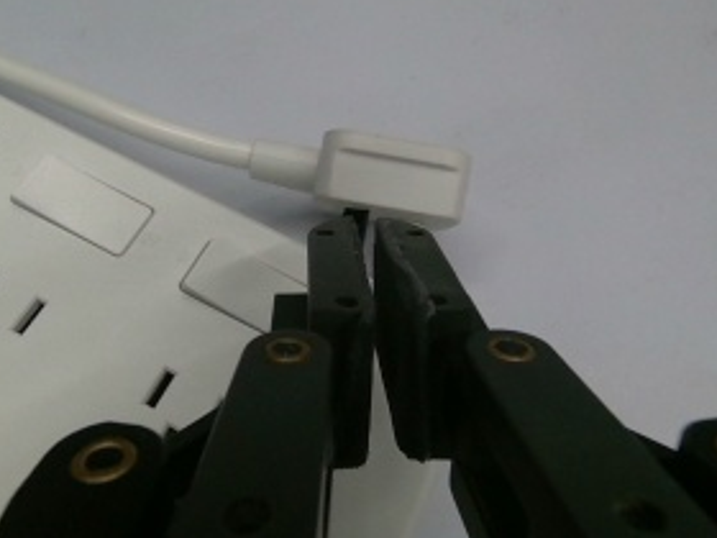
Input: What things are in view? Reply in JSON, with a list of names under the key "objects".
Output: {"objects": ["black gripper", "white plug", "white cable", "white power strip"]}
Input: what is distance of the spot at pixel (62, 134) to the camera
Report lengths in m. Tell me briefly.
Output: About 0.129 m.
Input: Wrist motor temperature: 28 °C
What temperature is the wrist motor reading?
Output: The wrist motor is at 28 °C.
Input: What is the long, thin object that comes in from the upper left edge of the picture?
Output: A white cable
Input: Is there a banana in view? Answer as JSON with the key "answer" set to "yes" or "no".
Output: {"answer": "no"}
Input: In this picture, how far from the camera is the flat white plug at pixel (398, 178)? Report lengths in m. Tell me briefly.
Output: Estimated at 0.129 m.
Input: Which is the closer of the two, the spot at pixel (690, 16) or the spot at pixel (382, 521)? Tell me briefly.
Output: The spot at pixel (382, 521), I think.
